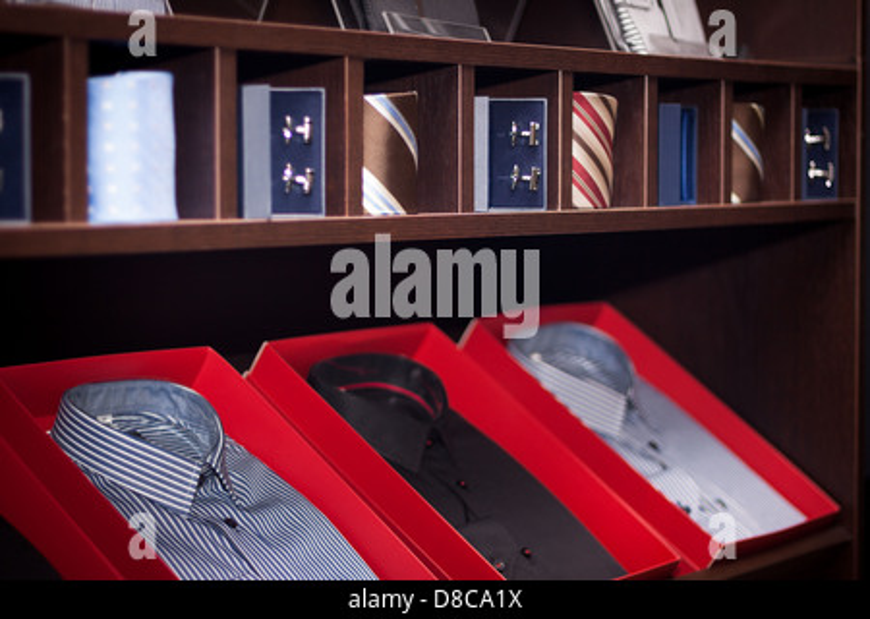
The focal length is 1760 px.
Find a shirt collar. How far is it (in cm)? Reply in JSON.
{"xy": [144, 438], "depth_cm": 130.3}
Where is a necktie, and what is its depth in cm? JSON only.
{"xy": [130, 147], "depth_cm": 108.4}
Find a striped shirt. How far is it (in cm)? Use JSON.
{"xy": [198, 486], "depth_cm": 124.1}
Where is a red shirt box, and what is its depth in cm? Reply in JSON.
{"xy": [476, 409], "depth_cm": 153.3}
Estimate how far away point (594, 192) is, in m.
1.345
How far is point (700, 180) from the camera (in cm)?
145.6
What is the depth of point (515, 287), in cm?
170.3
